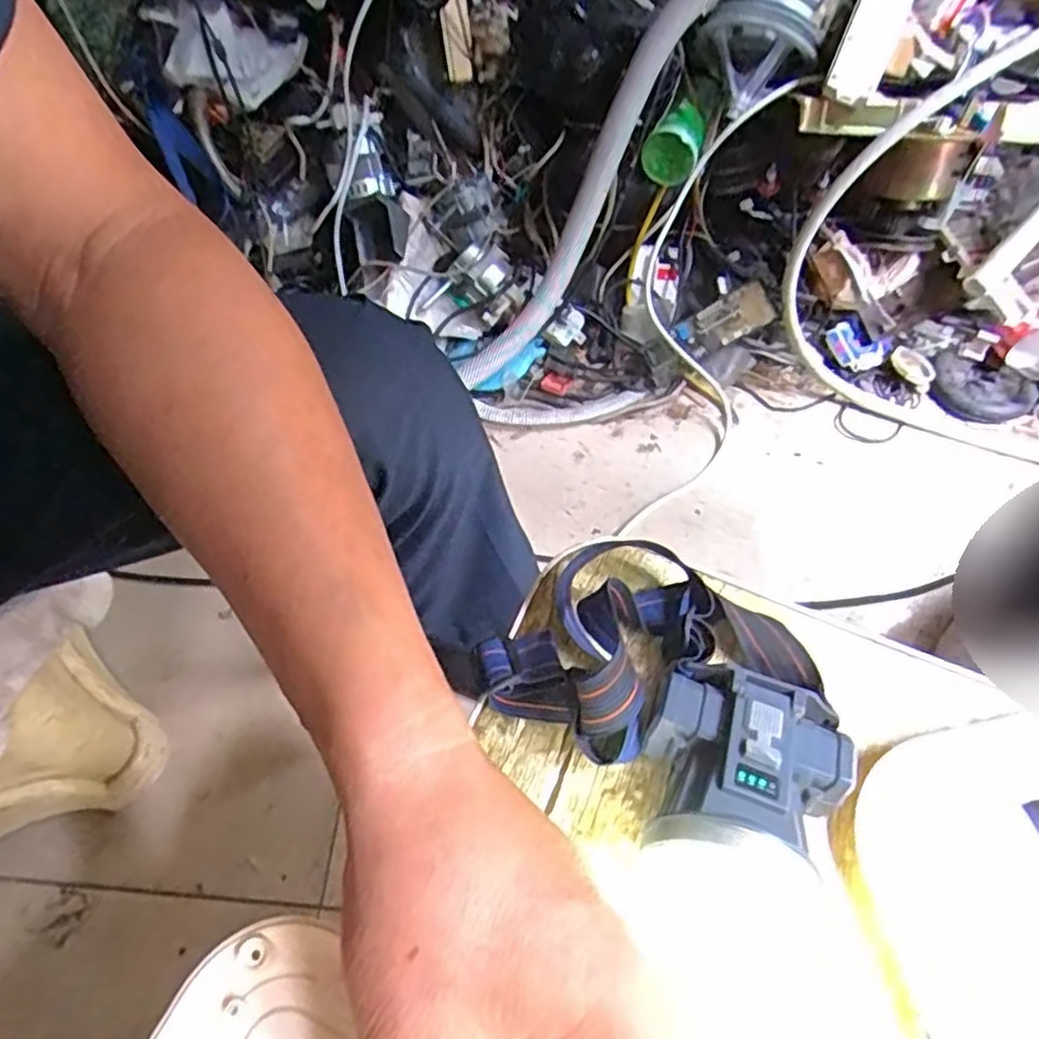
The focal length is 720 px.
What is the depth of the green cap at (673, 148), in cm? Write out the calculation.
Edges: (699, 109), (651, 181)
Real span ≈ 10.6 cm
Span in the image = √((699 − 651)² + (181 − 109)²) = 87 px
Distance = focal length × real span ÷ span in the image = 720 × 10.6 ÷ 87 = 87.7 cm
